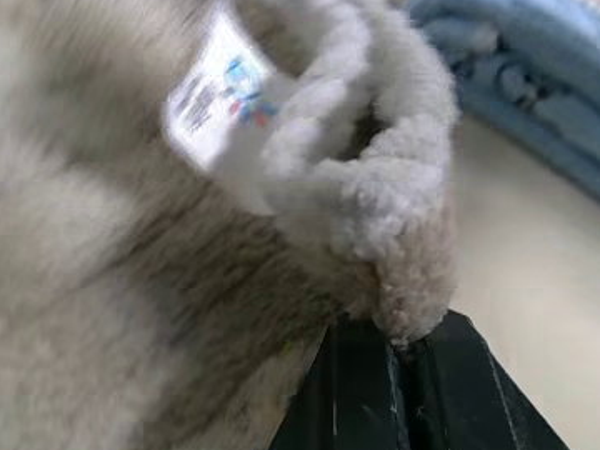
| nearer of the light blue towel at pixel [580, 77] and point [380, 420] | Point [380, 420]. |
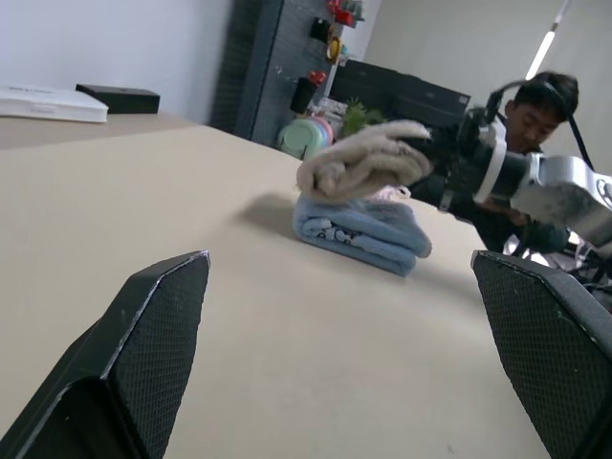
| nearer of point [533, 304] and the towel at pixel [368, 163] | Point [533, 304]. |
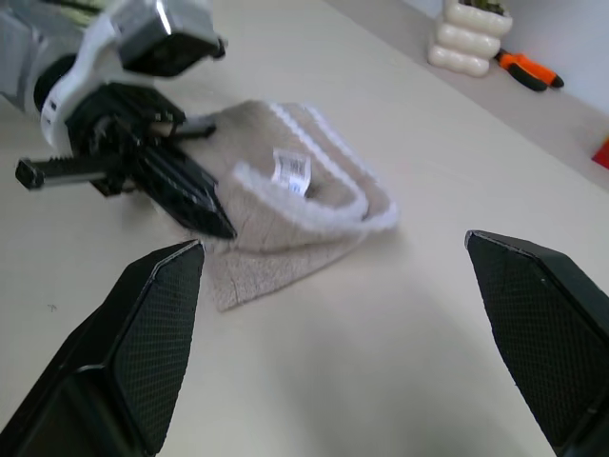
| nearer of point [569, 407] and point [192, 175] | Point [569, 407]. |
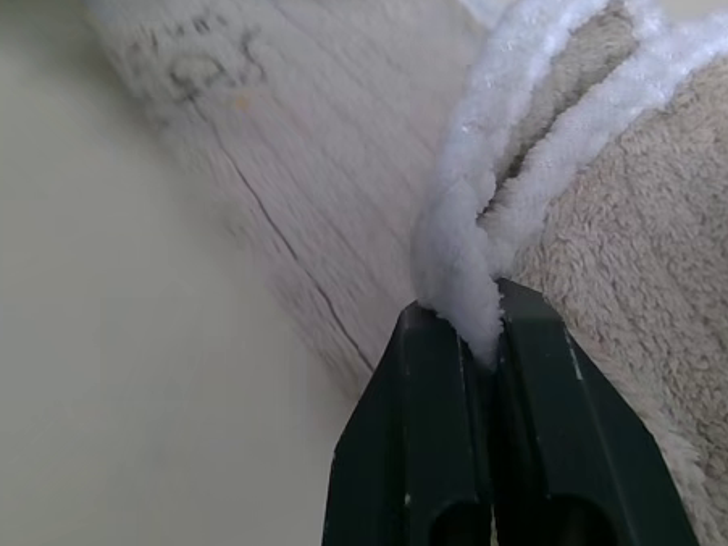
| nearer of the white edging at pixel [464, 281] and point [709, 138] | The white edging at pixel [464, 281]. |
